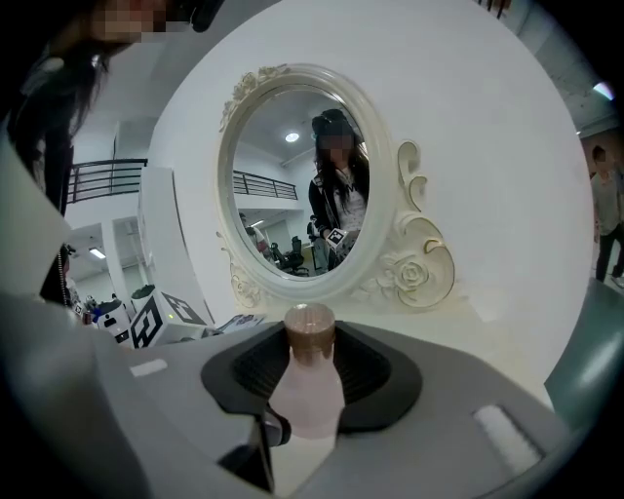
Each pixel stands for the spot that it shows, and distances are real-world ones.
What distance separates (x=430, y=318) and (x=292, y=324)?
28.9cm

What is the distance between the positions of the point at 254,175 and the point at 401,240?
1.460ft

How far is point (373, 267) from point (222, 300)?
2.594 feet

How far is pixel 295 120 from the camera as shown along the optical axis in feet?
1.045

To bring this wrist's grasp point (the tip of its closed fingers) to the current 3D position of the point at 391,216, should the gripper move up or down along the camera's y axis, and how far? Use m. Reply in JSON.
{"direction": "up", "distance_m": 0.107}

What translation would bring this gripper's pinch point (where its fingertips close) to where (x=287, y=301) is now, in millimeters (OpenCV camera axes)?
(-66, 100, 296)

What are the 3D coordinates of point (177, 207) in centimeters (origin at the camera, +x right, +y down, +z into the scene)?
(-99.8, -30.3, 84.6)

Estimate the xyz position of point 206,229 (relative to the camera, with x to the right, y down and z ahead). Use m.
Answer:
(-0.507, -0.088, 0.611)

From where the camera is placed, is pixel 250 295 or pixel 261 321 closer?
pixel 261 321

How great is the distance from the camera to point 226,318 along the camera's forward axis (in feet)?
2.504

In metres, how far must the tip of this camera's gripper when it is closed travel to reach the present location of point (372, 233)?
0.203

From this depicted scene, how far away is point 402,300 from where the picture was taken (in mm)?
258

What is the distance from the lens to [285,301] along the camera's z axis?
0.408m

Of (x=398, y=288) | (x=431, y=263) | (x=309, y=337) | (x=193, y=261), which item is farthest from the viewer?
(x=193, y=261)

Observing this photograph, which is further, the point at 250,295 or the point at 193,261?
the point at 193,261

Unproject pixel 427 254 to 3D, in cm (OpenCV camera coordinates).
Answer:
(20.3, 1.2, 22.2)

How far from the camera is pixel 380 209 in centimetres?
23.9

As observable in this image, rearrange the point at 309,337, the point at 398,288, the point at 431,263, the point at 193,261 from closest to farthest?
the point at 309,337 < the point at 431,263 < the point at 398,288 < the point at 193,261

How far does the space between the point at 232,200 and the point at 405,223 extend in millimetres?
515

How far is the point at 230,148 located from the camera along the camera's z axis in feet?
1.352

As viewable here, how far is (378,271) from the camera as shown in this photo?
275 mm

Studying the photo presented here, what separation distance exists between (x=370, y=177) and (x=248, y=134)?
0.423 metres

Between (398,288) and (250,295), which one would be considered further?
(250,295)

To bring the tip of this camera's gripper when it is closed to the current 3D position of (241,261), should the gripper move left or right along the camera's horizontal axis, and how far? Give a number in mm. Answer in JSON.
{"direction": "left", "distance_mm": 224}

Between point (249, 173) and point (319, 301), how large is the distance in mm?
441

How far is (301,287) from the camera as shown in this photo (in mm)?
368

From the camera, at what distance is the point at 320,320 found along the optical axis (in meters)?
0.091
